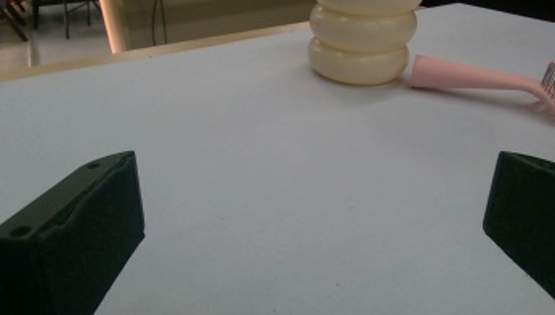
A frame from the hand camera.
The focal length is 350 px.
am i right that the spot at [29, 18] is further from camera than the cream ribbed holder
Return a boolean.
True
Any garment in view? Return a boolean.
False
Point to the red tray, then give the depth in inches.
No red tray visible.
Depth reading at the pink hairbrush? Answer in inches. Leave out the unit.
11.6
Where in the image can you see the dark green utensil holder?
Not in view.
